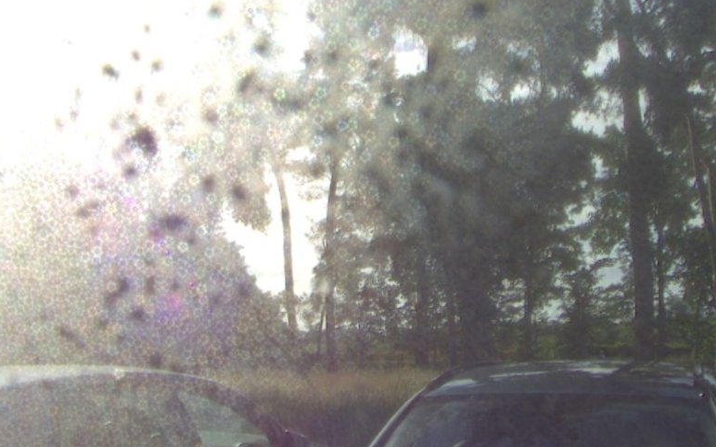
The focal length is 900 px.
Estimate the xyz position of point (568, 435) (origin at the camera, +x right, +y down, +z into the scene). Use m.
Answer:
(0.82, 0.80, 3.57)

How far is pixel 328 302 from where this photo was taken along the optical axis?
49.4 metres

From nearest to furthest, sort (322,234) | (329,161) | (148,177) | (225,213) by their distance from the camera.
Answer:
1. (329,161)
2. (225,213)
3. (148,177)
4. (322,234)

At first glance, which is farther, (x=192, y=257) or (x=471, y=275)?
(x=192, y=257)

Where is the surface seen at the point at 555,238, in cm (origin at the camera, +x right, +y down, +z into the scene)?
(254, 22, 1227)

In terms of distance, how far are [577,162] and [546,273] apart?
2.23 m

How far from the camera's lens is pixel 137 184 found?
2279cm

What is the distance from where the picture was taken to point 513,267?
10451 mm

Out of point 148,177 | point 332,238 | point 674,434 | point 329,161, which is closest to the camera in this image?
point 674,434

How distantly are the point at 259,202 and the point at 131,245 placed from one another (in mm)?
3427

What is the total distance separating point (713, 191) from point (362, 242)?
19562 millimetres

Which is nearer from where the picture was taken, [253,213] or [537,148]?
[537,148]

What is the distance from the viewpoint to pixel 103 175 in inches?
908

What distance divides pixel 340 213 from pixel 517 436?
5075 centimetres

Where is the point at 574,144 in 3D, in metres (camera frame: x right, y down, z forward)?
(1.88, -0.63, 8.42)

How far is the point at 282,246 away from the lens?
128ft

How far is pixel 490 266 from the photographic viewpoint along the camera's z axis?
873 centimetres

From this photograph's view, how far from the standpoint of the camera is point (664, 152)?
11.7 metres

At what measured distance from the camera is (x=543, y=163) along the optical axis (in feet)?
27.7

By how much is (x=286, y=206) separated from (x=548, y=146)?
3089 centimetres

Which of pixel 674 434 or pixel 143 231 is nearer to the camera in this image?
pixel 674 434

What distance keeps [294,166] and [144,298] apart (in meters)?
18.7

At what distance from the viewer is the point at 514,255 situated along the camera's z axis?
10.8 meters
